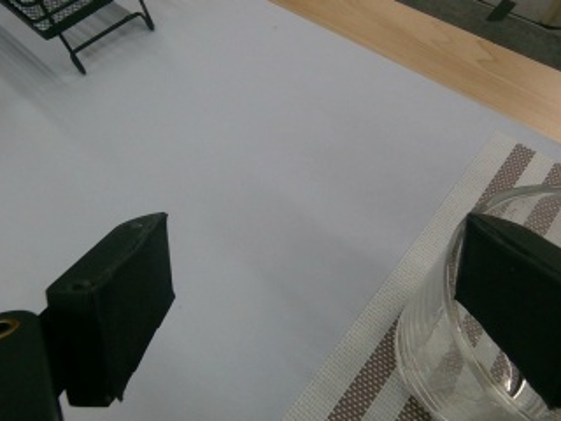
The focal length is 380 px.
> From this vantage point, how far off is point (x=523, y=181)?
213 mm.
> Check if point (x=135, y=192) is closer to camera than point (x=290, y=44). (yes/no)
Yes
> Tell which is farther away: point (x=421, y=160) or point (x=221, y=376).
That's point (x=421, y=160).
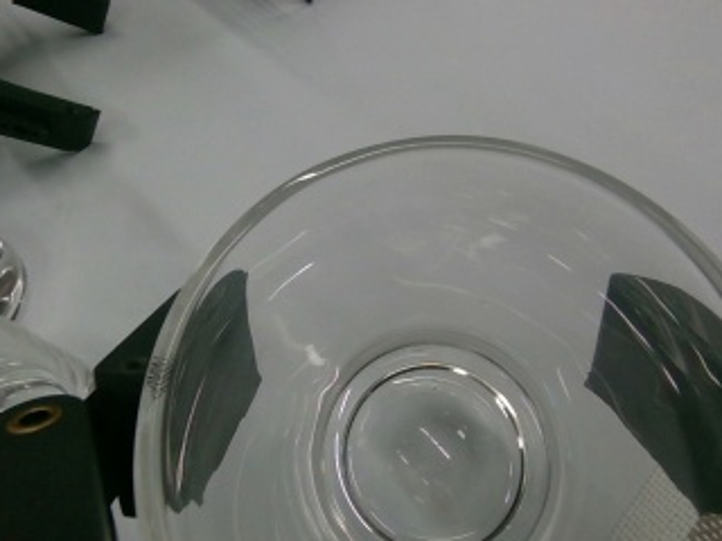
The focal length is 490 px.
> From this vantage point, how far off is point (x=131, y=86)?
251 mm.
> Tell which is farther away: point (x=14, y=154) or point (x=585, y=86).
That's point (x=14, y=154).
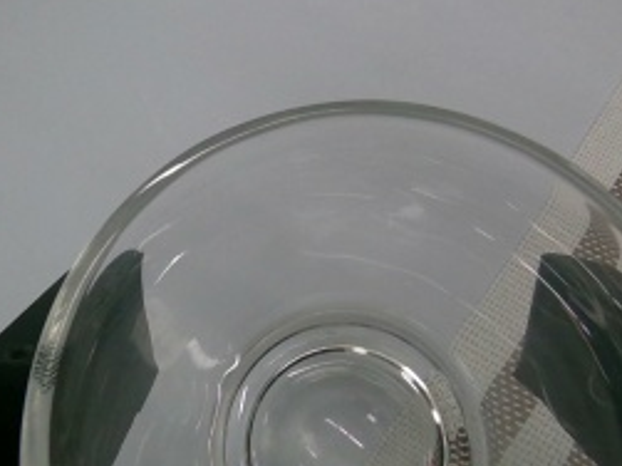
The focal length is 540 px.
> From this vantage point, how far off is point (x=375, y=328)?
142 mm.
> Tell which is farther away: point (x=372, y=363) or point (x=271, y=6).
That's point (x=271, y=6).
